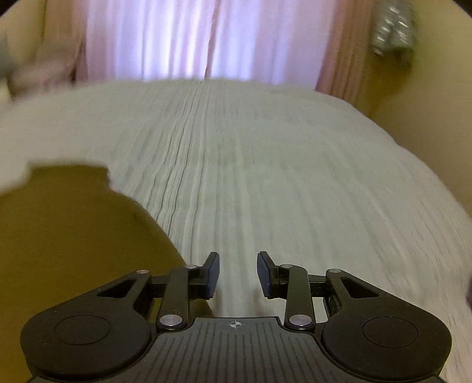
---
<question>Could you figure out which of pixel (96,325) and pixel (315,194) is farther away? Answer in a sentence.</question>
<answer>Of the two, pixel (96,325) and pixel (315,194), the farther is pixel (315,194).</answer>
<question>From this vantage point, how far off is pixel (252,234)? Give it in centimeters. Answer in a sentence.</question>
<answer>From the viewpoint of this photo, pixel (252,234) is 22.8 cm away.</answer>
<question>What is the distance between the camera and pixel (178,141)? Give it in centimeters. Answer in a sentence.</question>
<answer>In this image, the depth of pixel (178,141) is roughly 36.9 cm.</answer>
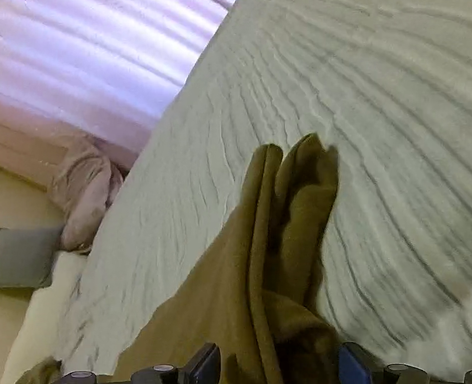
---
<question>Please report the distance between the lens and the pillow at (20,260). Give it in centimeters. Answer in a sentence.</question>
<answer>The pillow at (20,260) has a depth from the camera of 157.0 cm.</answer>
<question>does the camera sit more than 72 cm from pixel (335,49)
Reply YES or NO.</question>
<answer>NO</answer>
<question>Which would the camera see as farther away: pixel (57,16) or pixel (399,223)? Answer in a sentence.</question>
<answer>Looking at pixel (57,16) and pixel (399,223), the one further back is pixel (57,16).</answer>
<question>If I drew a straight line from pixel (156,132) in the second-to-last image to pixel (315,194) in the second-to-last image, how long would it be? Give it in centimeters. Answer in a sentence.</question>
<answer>A string stretched from pixel (156,132) in the second-to-last image to pixel (315,194) in the second-to-last image would measure 30.9 cm.</answer>
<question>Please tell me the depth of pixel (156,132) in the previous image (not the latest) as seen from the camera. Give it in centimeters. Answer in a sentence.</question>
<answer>The image puts pixel (156,132) in the previous image (not the latest) at a depth of 39.1 cm.</answer>
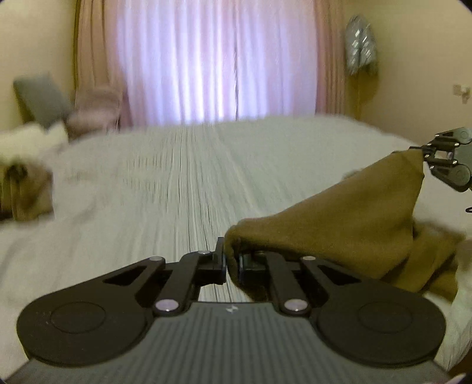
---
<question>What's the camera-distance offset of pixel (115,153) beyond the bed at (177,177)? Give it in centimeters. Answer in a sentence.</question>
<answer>Relative to the bed at (177,177), pixel (115,153) is further back by 22.9 cm.</answer>
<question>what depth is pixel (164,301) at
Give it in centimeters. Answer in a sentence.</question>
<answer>The distance between the camera and pixel (164,301) comes out to 6.2 cm.</answer>
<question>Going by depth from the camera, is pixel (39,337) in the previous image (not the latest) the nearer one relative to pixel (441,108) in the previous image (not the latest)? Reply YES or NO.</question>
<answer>NO</answer>
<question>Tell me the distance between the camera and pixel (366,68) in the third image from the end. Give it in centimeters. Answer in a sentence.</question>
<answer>The range from the camera to pixel (366,68) in the third image from the end is 126.4 cm.</answer>
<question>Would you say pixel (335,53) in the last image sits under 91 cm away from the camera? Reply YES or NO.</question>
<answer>NO</answer>
